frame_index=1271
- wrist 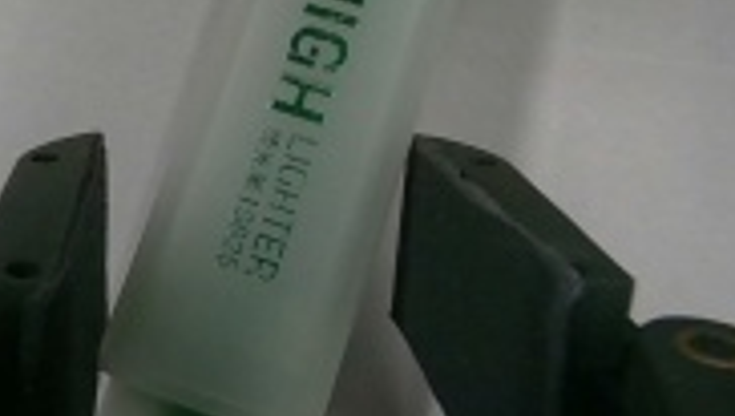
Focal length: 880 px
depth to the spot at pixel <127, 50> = 13.7 cm
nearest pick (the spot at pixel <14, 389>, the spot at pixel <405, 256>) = the spot at pixel <14, 389>
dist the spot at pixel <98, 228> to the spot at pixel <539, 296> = 4.5 cm
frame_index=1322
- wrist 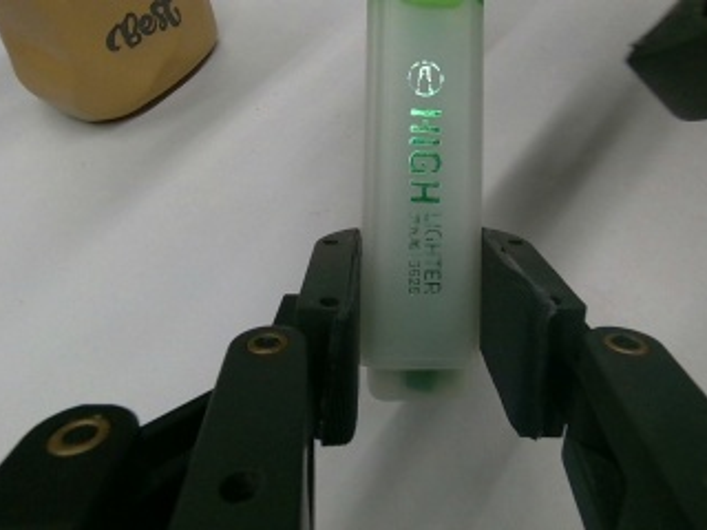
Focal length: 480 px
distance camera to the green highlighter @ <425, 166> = 8.7 cm
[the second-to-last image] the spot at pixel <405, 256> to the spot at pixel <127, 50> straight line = 6.3 cm
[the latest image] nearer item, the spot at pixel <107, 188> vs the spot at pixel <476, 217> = the spot at pixel <476, 217>
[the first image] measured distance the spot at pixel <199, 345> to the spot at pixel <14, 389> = 2.0 cm
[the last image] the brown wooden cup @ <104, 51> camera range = 18.5 cm
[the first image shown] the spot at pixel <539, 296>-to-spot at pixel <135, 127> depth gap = 5.5 cm
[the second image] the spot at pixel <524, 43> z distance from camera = 20.5 cm
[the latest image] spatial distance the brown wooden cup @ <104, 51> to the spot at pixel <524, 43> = 17.0 cm
